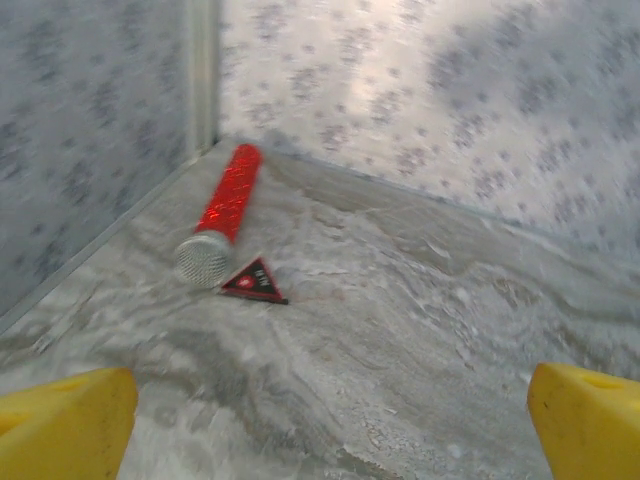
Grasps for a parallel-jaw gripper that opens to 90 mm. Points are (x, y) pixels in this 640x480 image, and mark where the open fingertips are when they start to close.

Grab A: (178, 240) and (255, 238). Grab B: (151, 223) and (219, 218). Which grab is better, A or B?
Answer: A

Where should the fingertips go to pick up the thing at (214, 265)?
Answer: [[196, 219], [256, 218]]

